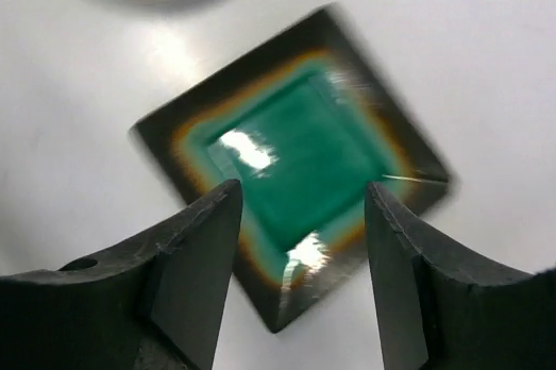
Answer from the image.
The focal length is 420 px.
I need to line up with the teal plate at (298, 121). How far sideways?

left: 1.3 cm

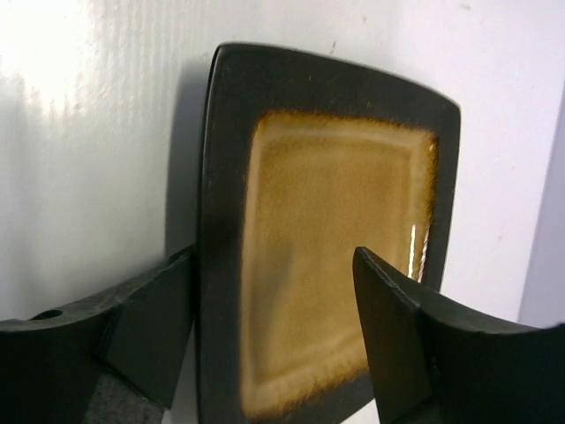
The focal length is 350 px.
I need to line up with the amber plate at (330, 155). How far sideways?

right: 2.7 cm

